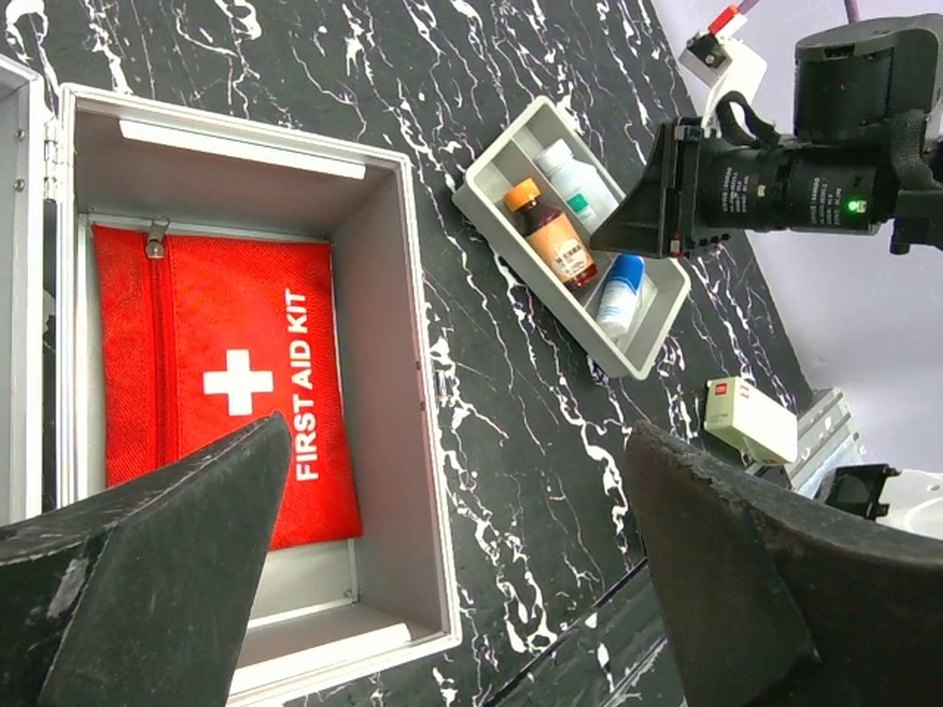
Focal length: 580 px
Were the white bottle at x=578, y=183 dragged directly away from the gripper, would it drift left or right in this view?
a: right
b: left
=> a
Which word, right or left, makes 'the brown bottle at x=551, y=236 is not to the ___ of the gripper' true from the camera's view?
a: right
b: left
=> b
